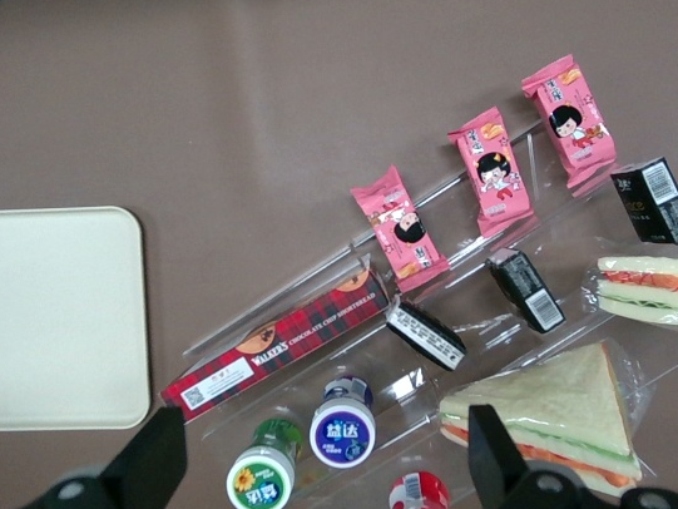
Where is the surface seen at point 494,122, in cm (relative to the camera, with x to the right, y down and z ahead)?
(15.6, -13.3, 47.5)

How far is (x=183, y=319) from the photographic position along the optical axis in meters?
0.585

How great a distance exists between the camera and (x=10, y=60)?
1.924 feet

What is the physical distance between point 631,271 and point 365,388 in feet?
0.836

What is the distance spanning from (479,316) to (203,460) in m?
0.370

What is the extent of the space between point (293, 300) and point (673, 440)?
1.537 ft

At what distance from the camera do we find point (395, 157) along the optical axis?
0.551 metres

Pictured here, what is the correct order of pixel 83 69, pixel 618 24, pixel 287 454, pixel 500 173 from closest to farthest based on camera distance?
pixel 287 454 < pixel 500 173 < pixel 618 24 < pixel 83 69

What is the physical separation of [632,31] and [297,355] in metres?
0.509

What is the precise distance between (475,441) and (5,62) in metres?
0.692

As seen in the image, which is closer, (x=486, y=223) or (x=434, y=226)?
(x=486, y=223)

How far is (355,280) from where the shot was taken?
45.2 centimetres

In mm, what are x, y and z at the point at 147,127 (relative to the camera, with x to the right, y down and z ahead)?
(-226, -150, 575)

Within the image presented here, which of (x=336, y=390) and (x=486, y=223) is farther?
(x=486, y=223)

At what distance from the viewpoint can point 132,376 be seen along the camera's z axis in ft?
1.941

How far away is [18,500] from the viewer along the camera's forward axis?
616mm

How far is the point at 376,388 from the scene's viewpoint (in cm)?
55.1

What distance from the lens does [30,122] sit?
58.8 cm

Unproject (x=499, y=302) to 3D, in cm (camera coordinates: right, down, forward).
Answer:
(18.4, 5.5, 54.5)

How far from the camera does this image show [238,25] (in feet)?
1.833

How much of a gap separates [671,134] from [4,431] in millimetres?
866

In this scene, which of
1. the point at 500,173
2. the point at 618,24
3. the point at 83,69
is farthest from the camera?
the point at 83,69
